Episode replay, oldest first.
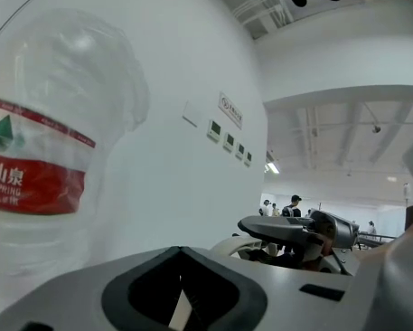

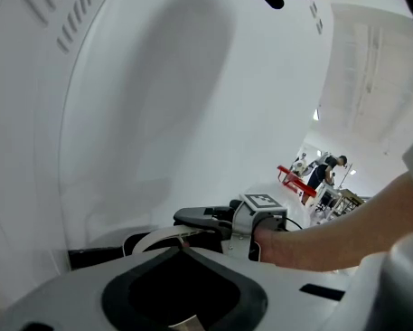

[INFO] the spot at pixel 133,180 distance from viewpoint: 11.1 inches.
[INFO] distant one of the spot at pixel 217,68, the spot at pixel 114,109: The spot at pixel 217,68.
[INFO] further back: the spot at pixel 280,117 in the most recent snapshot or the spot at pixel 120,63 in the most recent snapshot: The spot at pixel 280,117 in the most recent snapshot.
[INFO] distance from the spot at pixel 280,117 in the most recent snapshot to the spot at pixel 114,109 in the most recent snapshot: 24.5 inches.
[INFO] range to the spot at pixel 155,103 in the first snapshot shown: 17.3 inches.
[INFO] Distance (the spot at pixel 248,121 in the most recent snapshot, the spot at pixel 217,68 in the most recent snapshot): 7.8 inches.
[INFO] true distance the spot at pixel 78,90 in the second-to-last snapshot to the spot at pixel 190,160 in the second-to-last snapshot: 18.3 inches.
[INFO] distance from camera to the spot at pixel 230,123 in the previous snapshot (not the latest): 31.6 inches.
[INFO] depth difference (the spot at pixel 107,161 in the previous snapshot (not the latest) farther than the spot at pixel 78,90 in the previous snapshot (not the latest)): 8.3 inches.
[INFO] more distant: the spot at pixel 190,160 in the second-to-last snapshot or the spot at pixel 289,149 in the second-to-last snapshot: The spot at pixel 289,149 in the second-to-last snapshot.
